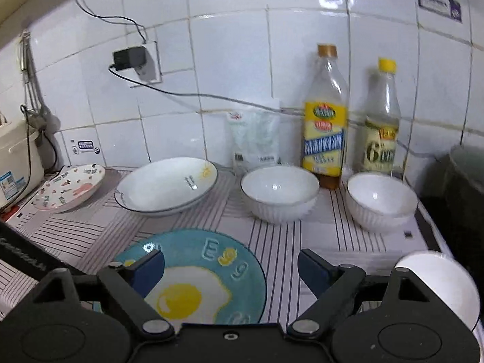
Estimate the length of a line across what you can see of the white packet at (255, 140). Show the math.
Real size ~ 8.8 cm
Edge pixels: (233, 143), (279, 137)
Size in pixels = sqrt((279 - 233)**2 + (143 - 137)**2) = 46 px
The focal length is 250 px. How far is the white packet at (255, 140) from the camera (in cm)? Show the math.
Distance from the camera = focal length * real size / size in pixels = 250 * 8.8 / 46 = 47.8 cm
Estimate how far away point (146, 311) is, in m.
0.06
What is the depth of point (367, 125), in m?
0.38
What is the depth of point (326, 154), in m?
0.41
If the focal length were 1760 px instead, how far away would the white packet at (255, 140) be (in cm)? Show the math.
Distance from the camera = focal length * real size / size in pixels = 1760 * 8.8 / 46 = 336.7 cm
